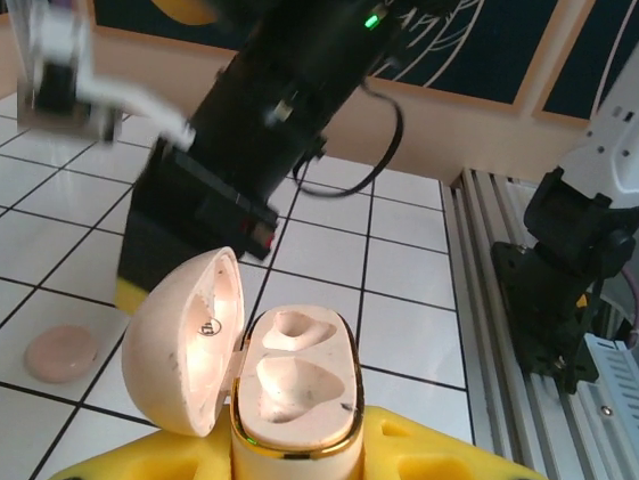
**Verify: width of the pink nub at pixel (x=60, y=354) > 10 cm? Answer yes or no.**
No

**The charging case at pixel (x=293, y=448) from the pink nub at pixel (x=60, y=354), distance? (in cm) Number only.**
33.2

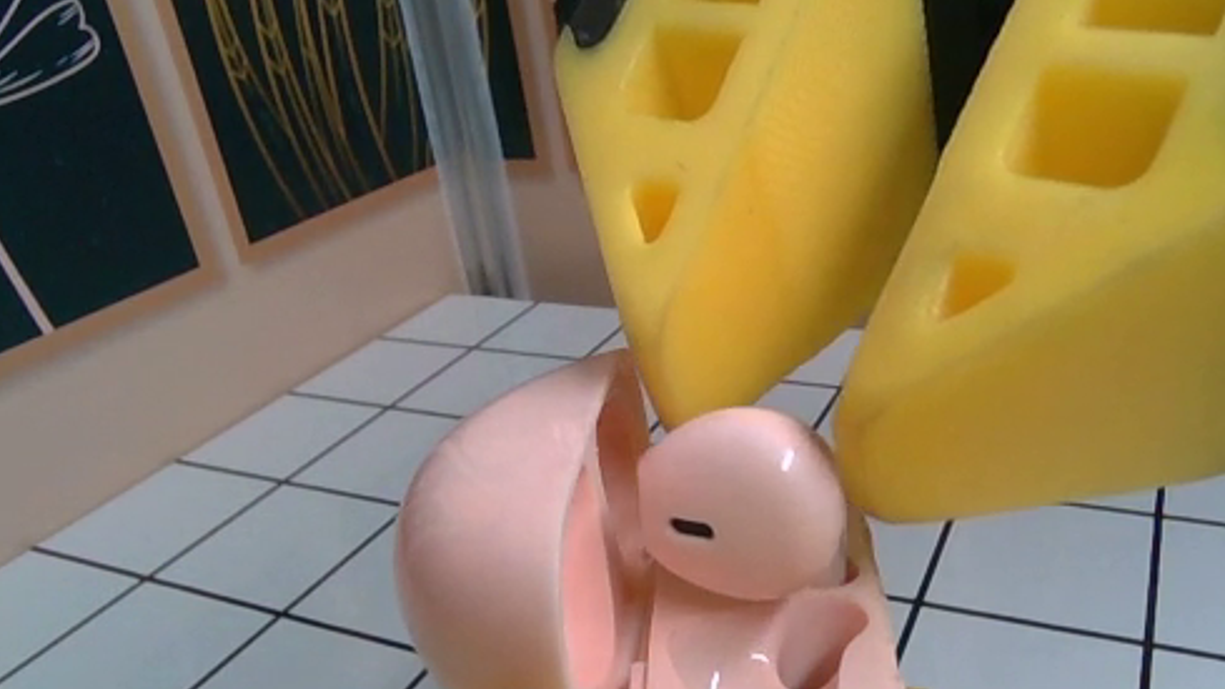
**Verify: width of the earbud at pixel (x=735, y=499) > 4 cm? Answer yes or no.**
No

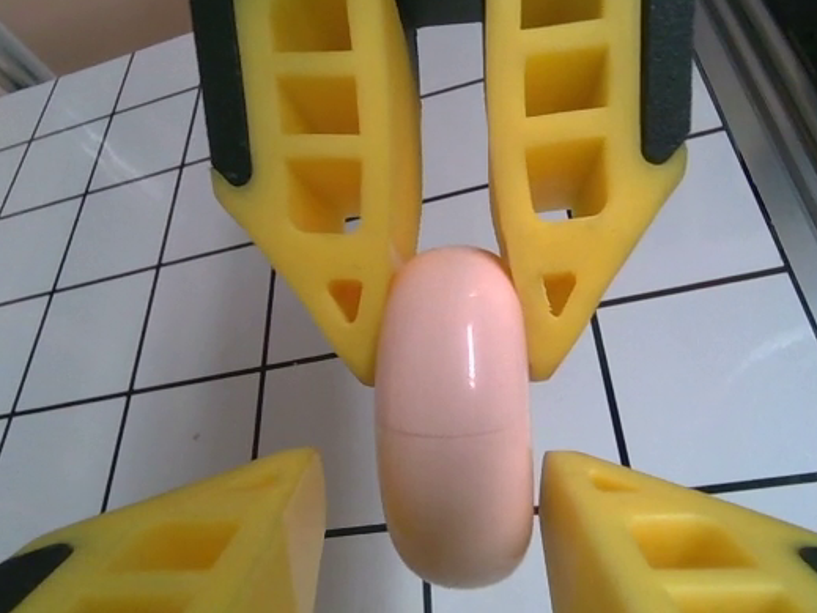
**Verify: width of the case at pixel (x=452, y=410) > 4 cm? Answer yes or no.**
No

